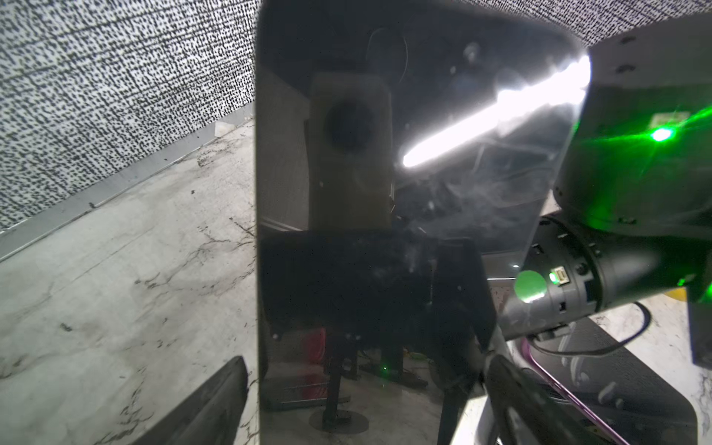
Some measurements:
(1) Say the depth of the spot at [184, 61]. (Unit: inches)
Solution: 8.7 in
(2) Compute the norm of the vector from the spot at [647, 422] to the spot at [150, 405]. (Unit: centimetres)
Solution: 35.1 cm
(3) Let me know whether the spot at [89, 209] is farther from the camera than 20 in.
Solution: no
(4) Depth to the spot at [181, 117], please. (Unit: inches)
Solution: 9.6 in
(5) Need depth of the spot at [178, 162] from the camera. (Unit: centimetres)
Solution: 21.9 cm
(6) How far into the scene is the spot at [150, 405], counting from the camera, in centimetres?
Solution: 14.4 cm
